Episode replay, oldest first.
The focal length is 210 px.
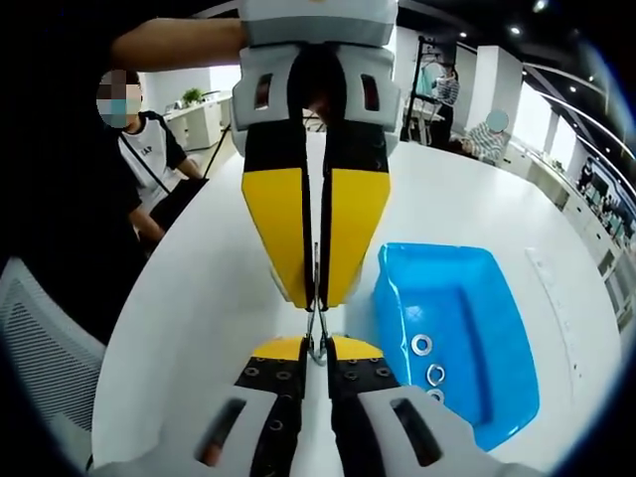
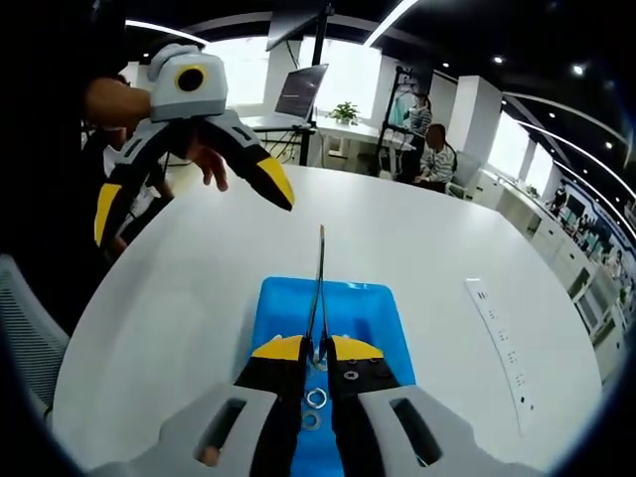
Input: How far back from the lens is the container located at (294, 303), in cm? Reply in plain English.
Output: The image puts the container located at (294, 303) at a depth of 19.9 cm.
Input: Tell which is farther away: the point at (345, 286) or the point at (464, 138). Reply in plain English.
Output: As for the point at (345, 286) and the point at (464, 138), the farther away is the point at (464, 138).
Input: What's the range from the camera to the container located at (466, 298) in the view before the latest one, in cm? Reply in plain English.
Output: The container located at (466, 298) in the view before the latest one sits 17.1 cm from the camera.
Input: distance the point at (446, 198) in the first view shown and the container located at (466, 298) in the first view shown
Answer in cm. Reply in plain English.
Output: The distance separating the point at (446, 198) in the first view shown and the container located at (466, 298) in the first view shown is roughly 22.1 cm.
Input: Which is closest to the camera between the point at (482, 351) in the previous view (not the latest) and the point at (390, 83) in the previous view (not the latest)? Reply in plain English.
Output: Weighing the point at (482, 351) in the previous view (not the latest) against the point at (390, 83) in the previous view (not the latest) for camera distance, the nearer is the point at (390, 83) in the previous view (not the latest).
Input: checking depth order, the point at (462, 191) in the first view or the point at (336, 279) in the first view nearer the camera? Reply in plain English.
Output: Comparing the point at (462, 191) in the first view and the point at (336, 279) in the first view, the smaller distance from the camera belongs to the point at (336, 279) in the first view.
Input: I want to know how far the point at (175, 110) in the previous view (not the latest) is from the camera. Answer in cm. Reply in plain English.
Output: Seen from the camera, the point at (175, 110) in the previous view (not the latest) lies at a depth of 233.1 cm.
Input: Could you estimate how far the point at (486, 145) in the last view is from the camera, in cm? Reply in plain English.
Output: The scene depth at the point at (486, 145) in the last view is 280.7 cm.
